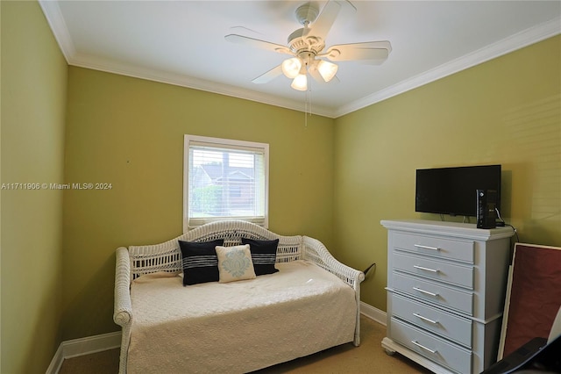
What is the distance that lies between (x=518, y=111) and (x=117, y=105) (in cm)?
329

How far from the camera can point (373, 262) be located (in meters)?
3.12

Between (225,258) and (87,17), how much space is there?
83.1 inches

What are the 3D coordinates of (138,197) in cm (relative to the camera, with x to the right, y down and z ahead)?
(-135, 10, 259)

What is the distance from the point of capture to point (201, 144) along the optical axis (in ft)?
9.46

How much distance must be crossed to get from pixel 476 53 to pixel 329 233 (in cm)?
244

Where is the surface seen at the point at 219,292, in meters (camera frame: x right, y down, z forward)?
(-0.51, 0.88, 2.28)

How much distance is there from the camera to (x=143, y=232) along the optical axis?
2.61m

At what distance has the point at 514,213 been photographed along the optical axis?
2020mm

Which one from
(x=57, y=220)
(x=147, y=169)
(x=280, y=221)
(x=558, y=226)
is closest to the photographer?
(x=558, y=226)

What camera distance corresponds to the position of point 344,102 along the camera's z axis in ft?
11.2

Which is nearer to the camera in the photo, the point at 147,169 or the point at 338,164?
the point at 147,169

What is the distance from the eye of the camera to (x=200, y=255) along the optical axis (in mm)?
2557

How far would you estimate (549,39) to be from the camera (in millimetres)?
1863

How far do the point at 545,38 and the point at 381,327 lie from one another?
9.24 ft

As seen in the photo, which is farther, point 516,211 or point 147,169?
point 147,169

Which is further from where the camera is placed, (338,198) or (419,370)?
(338,198)

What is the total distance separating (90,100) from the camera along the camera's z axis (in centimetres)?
242

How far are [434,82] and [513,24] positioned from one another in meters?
0.74

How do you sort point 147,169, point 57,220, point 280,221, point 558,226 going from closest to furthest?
1. point 558,226
2. point 57,220
3. point 147,169
4. point 280,221

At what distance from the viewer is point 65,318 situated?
2.33m

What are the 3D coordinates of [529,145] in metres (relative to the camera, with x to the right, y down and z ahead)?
(1.78, -0.30, 1.97)

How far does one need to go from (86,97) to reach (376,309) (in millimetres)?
3588
